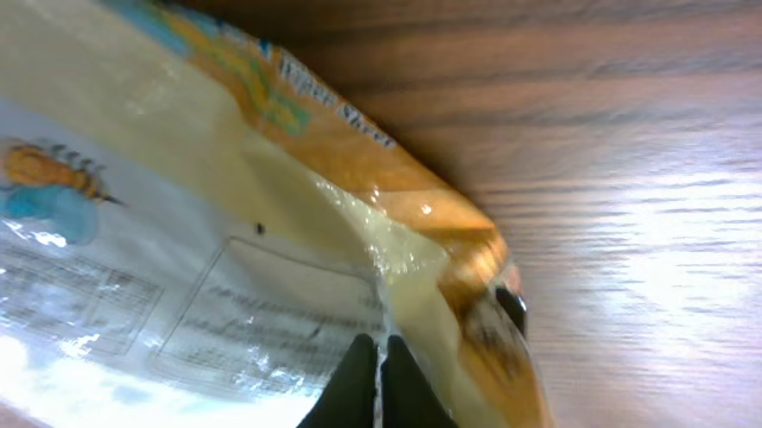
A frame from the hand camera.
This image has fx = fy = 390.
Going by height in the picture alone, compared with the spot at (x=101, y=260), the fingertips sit lower.
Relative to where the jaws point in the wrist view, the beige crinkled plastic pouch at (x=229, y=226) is 36mm up.
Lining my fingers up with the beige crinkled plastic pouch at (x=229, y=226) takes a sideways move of 30mm left.
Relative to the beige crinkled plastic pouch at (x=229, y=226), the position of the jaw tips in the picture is lower.
